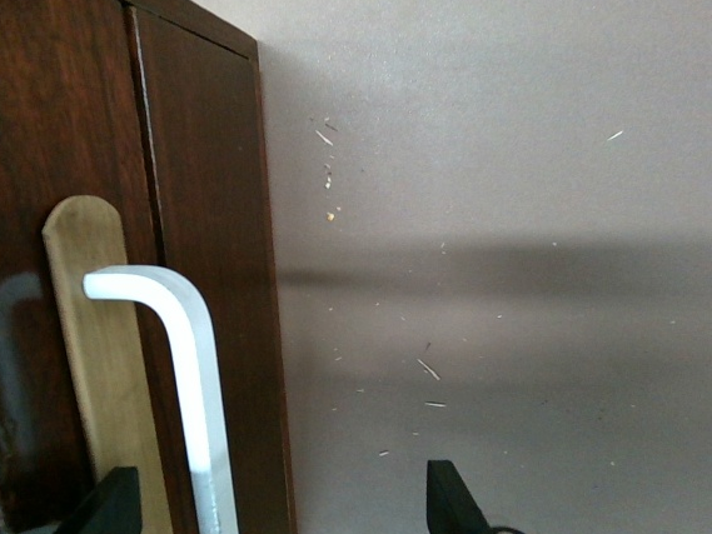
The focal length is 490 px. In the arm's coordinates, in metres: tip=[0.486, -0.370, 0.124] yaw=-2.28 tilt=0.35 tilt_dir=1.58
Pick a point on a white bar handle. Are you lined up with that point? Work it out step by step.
White bar handle: pixel (157, 288)
Where the gripper would land: (357, 333)
Error right in the image ≈ -0.028 m
Error up in the image ≈ 0.072 m
Image right, in the arm's axes = (cos(yaw), sin(yaw)) = (cos(-2.28), sin(-2.28)) = (-0.651, -0.759)
Image up, in the arm's axes = (-sin(yaw), cos(yaw)) = (0.759, -0.651)
Move = error right × image right + error up × image up = -0.028 × (-0.651, -0.759) + 0.072 × (0.759, -0.651) = (0.073, -0.026) m
Target = tip + move = (0.486, -0.370) + (0.073, -0.026) = (0.559, -0.396) m
Distance to move = √(0.073² + (-0.026)²) = 0.077 m
Lined up (within 0.02 m)? 0.077 ≥ 0.02, so no
